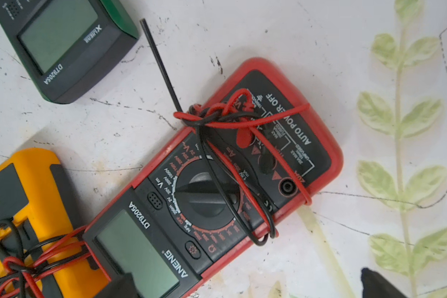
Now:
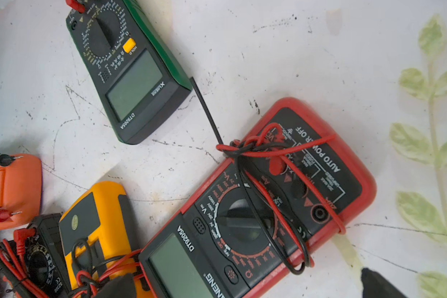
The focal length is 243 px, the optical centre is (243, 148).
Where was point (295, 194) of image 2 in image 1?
[263, 168]
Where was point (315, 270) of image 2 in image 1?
[278, 238]
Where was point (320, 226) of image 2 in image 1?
[287, 199]
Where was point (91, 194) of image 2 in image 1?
[11, 165]
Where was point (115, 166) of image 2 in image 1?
[43, 129]
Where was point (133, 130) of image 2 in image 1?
[62, 86]
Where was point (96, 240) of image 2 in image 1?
[25, 220]
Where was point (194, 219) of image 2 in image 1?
[148, 193]
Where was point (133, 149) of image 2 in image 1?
[65, 109]
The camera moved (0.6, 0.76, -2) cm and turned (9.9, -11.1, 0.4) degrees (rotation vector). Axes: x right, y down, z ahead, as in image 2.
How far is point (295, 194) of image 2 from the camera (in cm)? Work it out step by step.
Match in image 1: (263, 168)
Lens distortion: small
Corrected for the turn = (263, 168) rotated by (-9.9, 11.1, -0.4) degrees = (314, 213)
Disparity in x = 314 - 295 = 19 px
Pixels from centre = 314 - 243 = 71 px
Depth = (focal length * move right - pixels from centre * move ahead) / disparity = (243 * 0.6 - 71 * (-2)) / 19 = (145.8 - (-142)) / 19 = 287.8 / 19 = 15.1 cm
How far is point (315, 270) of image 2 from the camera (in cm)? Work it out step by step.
Match in image 1: (278, 238)
Lens distortion: small, but non-square pixels can throw off triangulation
Depth by eye ≈ 18.5 cm
